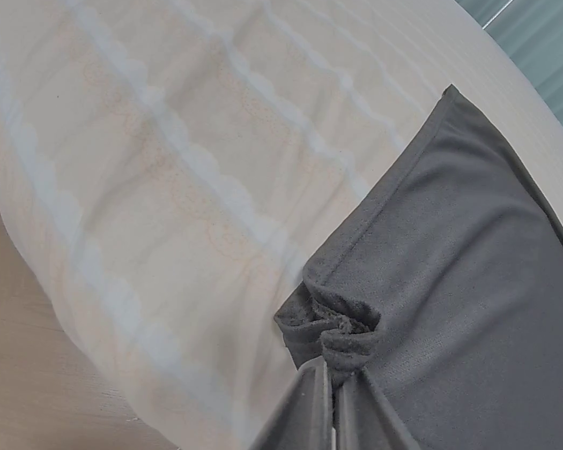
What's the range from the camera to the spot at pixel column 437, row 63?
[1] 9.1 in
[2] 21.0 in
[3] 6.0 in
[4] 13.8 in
4
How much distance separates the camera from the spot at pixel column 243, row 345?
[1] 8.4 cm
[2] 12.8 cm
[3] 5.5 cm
2
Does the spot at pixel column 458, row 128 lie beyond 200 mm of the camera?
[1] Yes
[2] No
1
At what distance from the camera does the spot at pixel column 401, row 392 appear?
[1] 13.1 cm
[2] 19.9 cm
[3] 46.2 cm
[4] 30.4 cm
1
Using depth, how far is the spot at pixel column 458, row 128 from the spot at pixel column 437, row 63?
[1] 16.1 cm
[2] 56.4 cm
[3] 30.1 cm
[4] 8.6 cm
1
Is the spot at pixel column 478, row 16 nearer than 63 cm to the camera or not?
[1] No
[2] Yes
1
